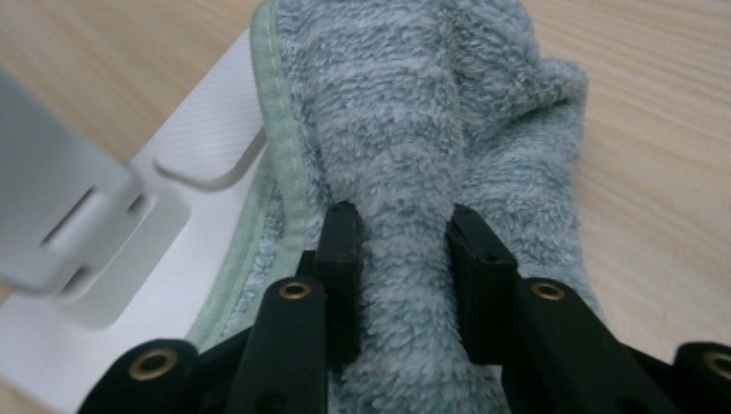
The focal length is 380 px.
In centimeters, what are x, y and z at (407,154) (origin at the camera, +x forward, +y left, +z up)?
(9.2, -1.0, 1.3)

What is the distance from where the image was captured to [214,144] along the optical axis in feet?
0.553

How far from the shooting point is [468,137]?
0.398ft

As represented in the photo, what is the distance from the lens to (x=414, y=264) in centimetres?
8.2

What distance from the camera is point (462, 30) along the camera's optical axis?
4.26 inches

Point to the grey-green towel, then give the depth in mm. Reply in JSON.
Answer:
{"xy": [431, 130], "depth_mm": 95}

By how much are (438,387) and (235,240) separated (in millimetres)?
83

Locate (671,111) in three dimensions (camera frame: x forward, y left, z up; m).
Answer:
(0.155, -0.128, 0.040)

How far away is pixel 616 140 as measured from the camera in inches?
5.90

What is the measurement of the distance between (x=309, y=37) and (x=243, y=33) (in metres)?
0.118

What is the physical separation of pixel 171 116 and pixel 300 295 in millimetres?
152

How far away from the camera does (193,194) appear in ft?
0.510

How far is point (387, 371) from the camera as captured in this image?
0.073 metres

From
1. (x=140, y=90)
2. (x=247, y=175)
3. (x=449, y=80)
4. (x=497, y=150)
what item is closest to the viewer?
(x=449, y=80)

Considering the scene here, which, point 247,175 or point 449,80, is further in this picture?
point 247,175

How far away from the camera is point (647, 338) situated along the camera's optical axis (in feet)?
0.367

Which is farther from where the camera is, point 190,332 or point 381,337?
point 190,332

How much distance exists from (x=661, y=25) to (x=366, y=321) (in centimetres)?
21.1
